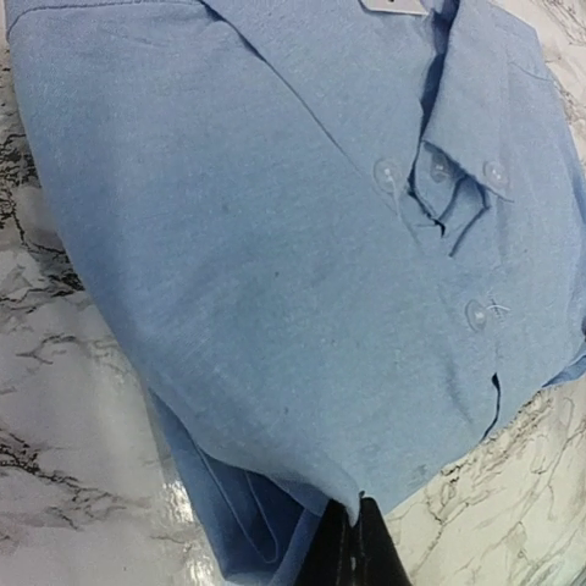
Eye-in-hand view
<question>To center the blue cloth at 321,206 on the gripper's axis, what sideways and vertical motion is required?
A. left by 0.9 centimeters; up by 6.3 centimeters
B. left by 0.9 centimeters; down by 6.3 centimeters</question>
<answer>A</answer>
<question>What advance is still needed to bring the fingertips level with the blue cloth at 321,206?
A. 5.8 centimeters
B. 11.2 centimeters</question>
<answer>A</answer>
